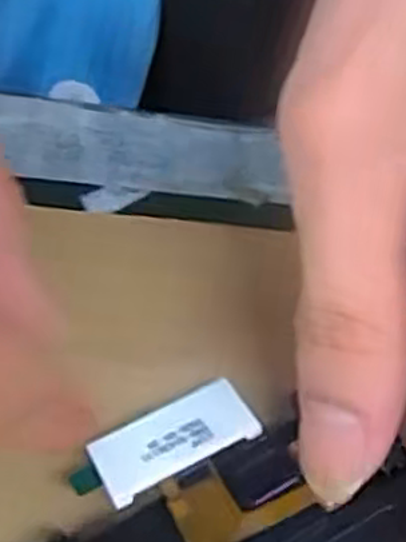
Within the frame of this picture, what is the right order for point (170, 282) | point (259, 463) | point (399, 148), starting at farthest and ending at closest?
1. point (170, 282)
2. point (259, 463)
3. point (399, 148)

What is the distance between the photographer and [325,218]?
142 millimetres

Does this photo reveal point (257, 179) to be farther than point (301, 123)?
Yes

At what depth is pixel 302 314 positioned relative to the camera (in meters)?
0.151

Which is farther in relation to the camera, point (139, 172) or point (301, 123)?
point (139, 172)

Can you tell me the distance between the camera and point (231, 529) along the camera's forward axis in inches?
6.03

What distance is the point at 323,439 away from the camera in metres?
0.152

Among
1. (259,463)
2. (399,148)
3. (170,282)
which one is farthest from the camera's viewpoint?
(170,282)

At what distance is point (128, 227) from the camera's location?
0.200 m

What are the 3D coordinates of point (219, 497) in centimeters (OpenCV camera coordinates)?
(0.3, 4.2, 15.8)

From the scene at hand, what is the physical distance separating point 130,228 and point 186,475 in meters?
0.062

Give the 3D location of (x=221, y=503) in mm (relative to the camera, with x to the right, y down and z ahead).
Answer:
(3, 43, 157)

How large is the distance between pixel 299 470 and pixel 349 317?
3.4 centimetres

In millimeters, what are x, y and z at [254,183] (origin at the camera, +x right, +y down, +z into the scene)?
(12, -20, 202)

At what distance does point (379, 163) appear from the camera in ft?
0.455

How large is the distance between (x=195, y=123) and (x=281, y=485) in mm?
90

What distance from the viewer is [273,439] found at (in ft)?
0.539

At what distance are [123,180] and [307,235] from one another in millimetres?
69

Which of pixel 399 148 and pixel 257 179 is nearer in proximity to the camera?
pixel 399 148

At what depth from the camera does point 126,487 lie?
0.535 ft

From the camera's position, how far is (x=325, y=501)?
0.503ft

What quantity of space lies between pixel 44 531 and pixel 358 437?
71 mm
